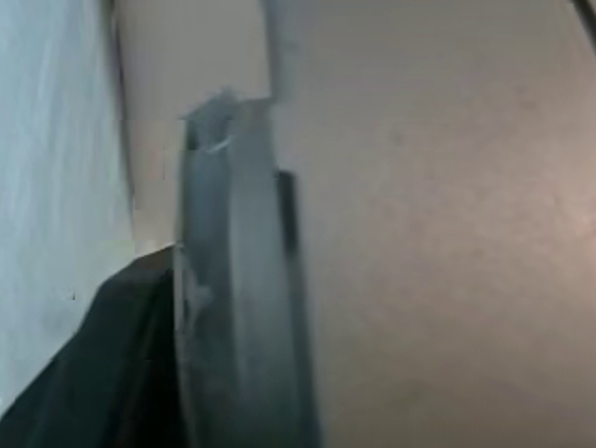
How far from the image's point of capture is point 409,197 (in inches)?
2.52

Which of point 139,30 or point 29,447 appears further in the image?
point 139,30

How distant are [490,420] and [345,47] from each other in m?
0.036

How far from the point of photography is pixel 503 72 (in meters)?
0.068

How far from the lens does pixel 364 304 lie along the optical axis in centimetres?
6.3

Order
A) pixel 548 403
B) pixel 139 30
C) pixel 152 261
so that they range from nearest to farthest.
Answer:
1. pixel 548 403
2. pixel 152 261
3. pixel 139 30

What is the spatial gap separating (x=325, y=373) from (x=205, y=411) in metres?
0.016

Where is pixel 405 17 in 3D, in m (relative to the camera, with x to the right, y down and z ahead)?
(0.011, -0.020, 0.071)

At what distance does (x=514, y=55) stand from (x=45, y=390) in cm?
5.4

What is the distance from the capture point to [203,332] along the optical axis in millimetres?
71

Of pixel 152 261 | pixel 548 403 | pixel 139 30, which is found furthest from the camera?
pixel 139 30

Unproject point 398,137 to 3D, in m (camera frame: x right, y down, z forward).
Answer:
(0.009, -0.008, 0.065)

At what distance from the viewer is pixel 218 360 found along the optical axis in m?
0.071

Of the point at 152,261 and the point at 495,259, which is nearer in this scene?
the point at 495,259

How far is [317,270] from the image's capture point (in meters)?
0.063

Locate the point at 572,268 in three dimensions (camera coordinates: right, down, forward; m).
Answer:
(0.023, 0.004, 0.063)

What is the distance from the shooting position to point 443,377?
0.203ft

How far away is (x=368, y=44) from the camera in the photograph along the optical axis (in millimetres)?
70

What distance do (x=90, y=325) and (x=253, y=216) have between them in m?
0.021

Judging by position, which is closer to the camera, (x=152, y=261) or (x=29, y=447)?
(x=29, y=447)

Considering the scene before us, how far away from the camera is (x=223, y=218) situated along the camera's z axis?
7.2 cm
